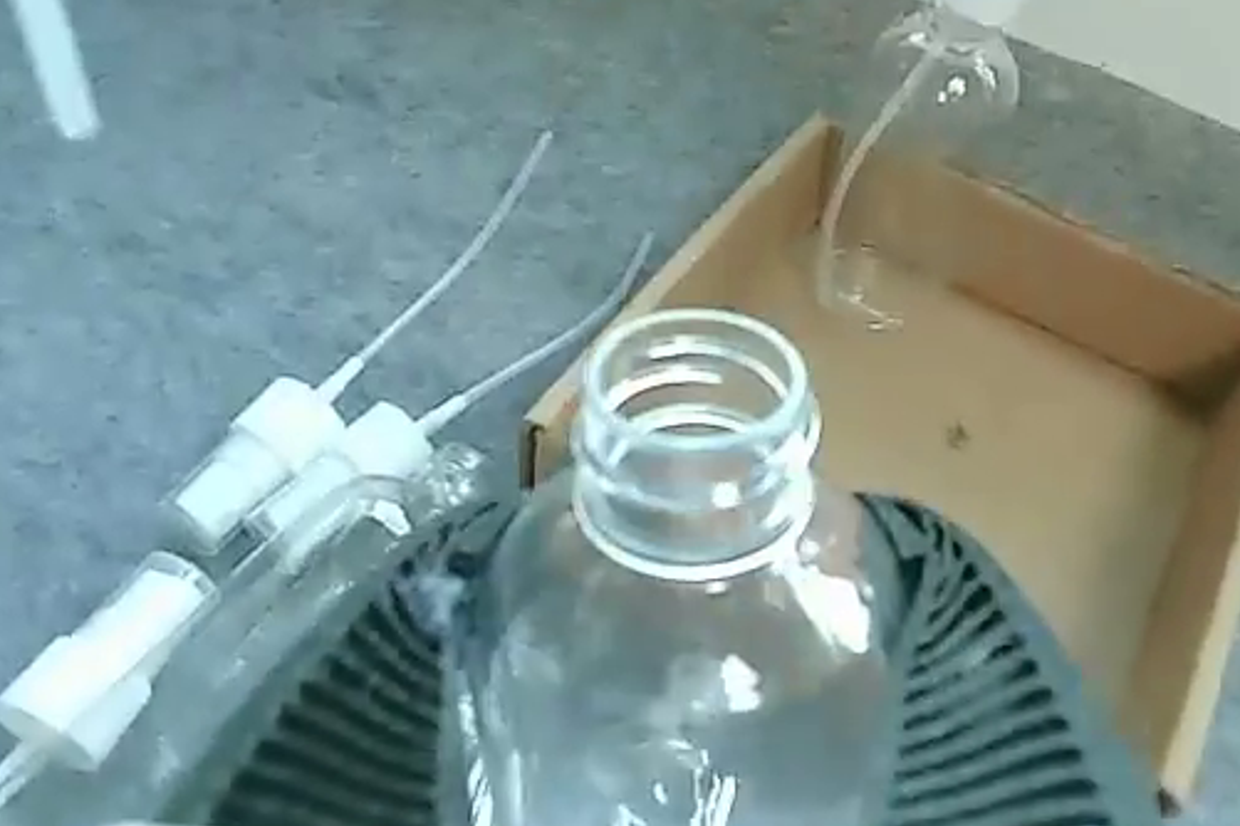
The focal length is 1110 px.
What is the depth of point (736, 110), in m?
0.402
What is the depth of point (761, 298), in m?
0.338
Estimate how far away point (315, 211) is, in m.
0.337
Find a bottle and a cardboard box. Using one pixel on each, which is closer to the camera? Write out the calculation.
Bottle: at (674, 619), depth ≈ 10.5 cm
Cardboard box: at (1077, 396), depth ≈ 32.8 cm
Comparison: 10.5 < 32.8
Closer: bottle
